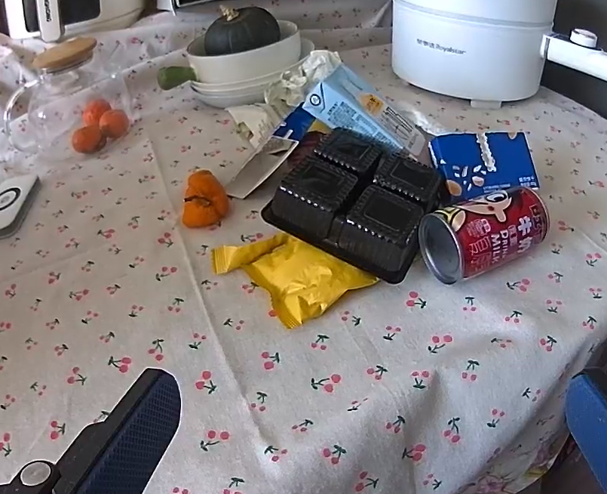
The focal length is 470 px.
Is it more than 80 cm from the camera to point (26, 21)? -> No
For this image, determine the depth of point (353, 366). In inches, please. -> 11.2 in
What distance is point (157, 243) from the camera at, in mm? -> 383 mm
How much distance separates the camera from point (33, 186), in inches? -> 17.8 in
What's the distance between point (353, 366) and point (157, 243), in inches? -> 7.9 in
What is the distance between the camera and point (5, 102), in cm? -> 55.6 cm
